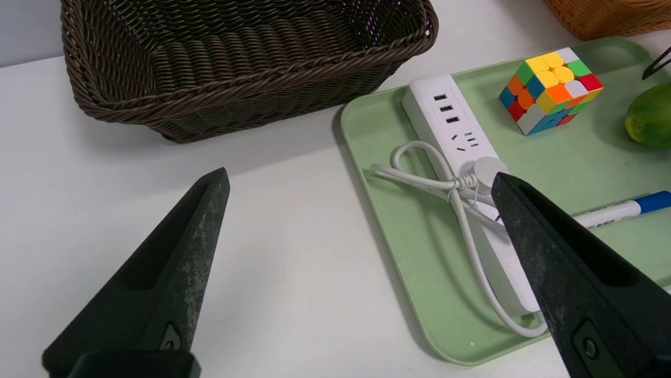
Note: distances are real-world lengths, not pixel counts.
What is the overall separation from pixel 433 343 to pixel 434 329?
1.3cm

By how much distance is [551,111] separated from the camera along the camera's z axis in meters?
0.34

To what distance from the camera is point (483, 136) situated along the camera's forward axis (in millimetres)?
334

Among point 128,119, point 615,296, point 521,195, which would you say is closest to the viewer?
point 615,296

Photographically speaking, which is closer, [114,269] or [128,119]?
[128,119]

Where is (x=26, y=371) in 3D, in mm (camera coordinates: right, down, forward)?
(-236, 139, 265)

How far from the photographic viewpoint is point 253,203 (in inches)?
13.08

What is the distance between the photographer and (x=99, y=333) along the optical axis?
63 mm

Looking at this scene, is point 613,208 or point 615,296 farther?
point 613,208

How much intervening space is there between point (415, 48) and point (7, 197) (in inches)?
15.59

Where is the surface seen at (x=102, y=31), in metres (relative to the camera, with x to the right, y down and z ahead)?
(-0.206, -0.139, 0.310)

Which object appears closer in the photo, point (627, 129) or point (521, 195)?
point (521, 195)

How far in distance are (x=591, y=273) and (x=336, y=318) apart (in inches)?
9.28

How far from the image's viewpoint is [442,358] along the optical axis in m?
0.28

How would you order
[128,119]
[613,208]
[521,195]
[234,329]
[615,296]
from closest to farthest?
1. [615,296]
2. [521,195]
3. [128,119]
4. [234,329]
5. [613,208]

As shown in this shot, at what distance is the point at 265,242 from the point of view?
0.32 m

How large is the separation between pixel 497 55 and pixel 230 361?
430 mm

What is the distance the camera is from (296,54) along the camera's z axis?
0.40 metres

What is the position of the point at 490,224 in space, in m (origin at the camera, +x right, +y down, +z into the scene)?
(0.127, 0.029, 0.291)

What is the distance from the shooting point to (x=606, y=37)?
428 millimetres

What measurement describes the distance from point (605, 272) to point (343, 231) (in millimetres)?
250

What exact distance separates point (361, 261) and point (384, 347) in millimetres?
72

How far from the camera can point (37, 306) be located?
0.29 meters
